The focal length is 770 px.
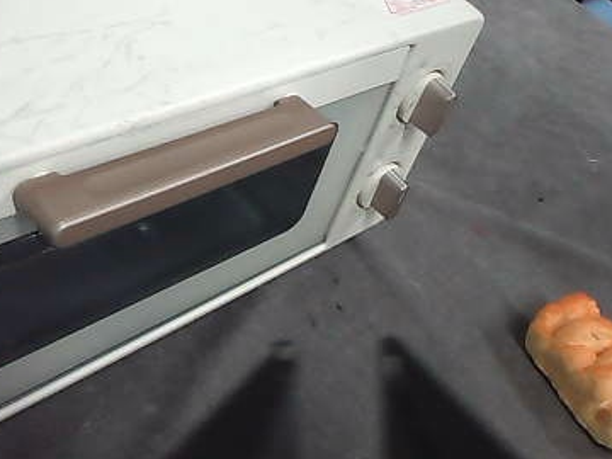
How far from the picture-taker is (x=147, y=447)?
1.403 feet

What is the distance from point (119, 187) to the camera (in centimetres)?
28.1

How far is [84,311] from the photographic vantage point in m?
0.371

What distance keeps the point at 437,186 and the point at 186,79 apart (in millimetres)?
368

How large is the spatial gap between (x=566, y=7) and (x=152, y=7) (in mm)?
755

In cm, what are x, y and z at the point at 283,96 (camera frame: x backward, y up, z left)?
(-34.5, 6.0, 1.0)

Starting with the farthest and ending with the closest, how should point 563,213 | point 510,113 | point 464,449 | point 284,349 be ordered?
point 510,113, point 563,213, point 284,349, point 464,449

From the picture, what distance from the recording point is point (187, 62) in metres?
0.322

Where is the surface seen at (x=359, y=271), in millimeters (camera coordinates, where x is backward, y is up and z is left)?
(-556, -30, -39)

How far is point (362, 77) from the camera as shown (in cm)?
38.4

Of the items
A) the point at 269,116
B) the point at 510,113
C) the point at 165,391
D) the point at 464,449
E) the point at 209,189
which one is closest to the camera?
the point at 464,449

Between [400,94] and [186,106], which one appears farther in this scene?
[400,94]

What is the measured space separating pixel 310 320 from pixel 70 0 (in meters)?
0.264

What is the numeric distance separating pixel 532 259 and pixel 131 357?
32.5cm

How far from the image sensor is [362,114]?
1.367 feet

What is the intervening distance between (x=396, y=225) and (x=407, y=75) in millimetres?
201

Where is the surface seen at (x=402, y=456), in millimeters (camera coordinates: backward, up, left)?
(-98, -28, -12)

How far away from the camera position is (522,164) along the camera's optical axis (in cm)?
69.8

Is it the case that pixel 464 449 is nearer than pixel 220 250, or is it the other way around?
pixel 464 449

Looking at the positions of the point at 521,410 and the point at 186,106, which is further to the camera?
the point at 521,410

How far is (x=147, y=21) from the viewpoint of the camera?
33.4cm

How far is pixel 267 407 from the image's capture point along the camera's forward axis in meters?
0.098

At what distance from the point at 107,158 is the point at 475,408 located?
314 mm
